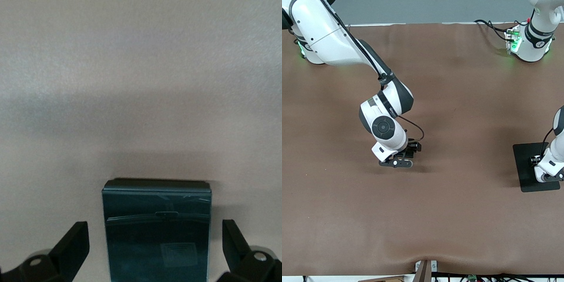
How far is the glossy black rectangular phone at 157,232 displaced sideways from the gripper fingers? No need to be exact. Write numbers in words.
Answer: Two millimetres right
